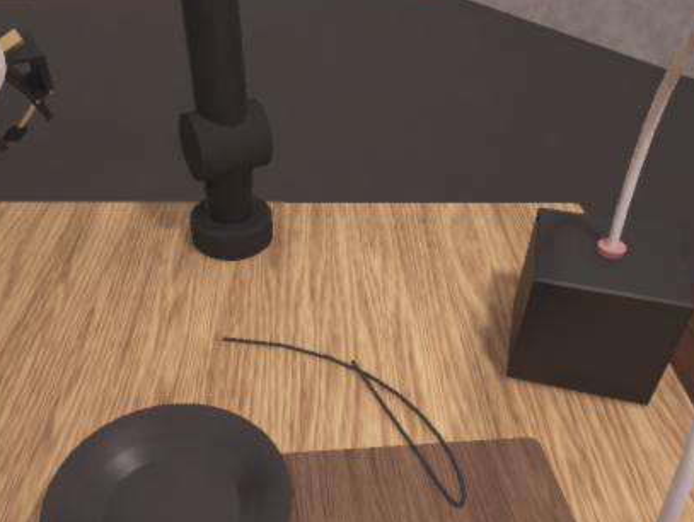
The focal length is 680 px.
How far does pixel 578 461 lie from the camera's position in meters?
0.51

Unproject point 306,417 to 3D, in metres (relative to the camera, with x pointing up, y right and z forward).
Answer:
(-0.124, -0.033, 0.525)

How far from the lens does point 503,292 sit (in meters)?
0.66

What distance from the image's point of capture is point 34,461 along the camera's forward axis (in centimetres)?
47.5

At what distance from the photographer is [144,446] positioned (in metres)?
0.48

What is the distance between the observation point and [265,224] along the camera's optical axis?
685mm

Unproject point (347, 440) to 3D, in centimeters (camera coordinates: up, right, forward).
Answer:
(-13.7, 0.0, 50.8)

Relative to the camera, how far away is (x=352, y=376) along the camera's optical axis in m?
0.56

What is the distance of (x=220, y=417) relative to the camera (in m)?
0.49

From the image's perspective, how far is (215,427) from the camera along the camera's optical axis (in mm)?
489

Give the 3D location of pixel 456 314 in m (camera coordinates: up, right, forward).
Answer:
(-0.051, 0.099, 0.634)

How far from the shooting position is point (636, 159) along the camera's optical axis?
486 millimetres
